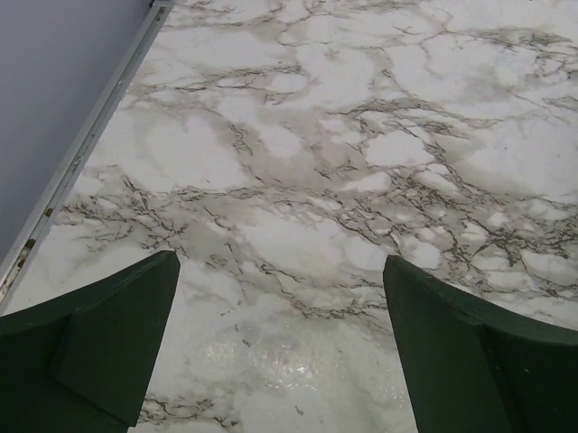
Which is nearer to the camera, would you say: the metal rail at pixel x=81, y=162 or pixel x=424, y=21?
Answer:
Looks like the metal rail at pixel x=81, y=162.
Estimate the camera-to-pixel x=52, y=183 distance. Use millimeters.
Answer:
I'd say 322 millimeters.
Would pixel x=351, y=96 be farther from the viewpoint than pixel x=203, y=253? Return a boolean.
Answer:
true
